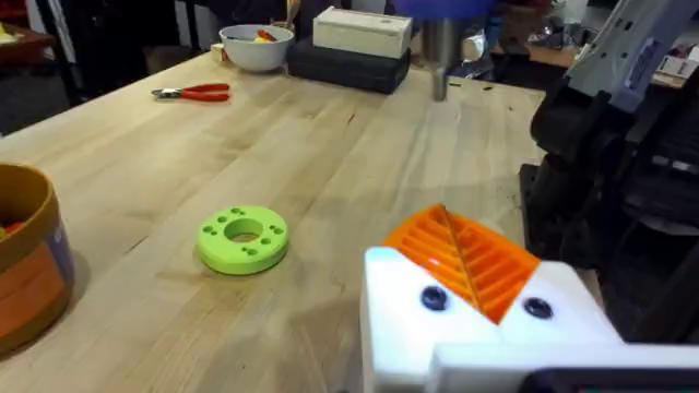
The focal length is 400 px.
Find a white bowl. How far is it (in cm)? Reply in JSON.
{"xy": [253, 45], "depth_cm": 78.1}
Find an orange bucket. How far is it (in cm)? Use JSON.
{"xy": [27, 262], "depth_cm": 27.4}
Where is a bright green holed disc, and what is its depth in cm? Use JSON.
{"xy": [243, 237], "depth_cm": 41.3}
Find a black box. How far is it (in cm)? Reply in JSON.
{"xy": [350, 68], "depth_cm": 78.6}
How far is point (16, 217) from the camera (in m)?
0.345
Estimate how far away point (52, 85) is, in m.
3.030
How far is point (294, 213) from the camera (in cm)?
45.9
